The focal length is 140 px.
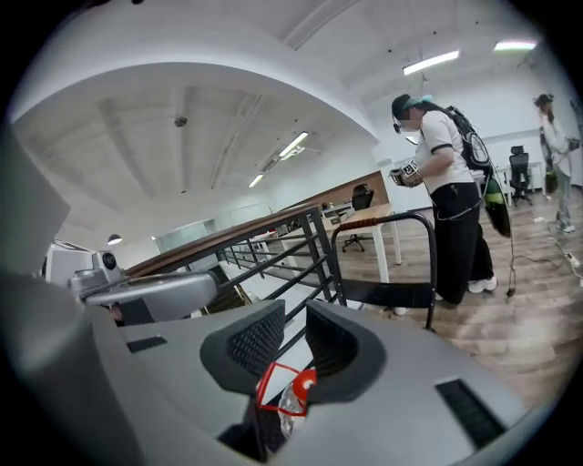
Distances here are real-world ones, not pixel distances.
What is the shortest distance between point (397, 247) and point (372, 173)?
320.0cm

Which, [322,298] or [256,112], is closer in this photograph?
[322,298]

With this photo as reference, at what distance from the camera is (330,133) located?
3.955 metres

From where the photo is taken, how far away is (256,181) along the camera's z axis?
18.250 ft

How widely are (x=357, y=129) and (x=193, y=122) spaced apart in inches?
132.94

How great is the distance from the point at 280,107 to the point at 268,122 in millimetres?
538

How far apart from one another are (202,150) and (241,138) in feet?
3.907

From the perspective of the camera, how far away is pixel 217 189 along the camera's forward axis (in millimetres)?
5593

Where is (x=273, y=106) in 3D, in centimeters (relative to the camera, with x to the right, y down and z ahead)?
(-46.2, -277.1, 237.2)

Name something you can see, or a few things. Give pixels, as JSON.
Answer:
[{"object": "red cap", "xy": [305, 385]}, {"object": "red handle", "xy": [271, 387]}]

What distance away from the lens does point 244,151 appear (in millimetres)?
3889

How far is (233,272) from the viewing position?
11.532 ft

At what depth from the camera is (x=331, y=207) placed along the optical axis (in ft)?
15.230

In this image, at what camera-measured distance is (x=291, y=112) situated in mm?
2729

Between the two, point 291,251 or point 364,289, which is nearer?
point 364,289

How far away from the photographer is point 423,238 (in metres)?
1.715

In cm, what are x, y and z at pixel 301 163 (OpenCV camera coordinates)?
(28.5, -277.6, 518.2)

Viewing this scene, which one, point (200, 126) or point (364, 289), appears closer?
point (364, 289)
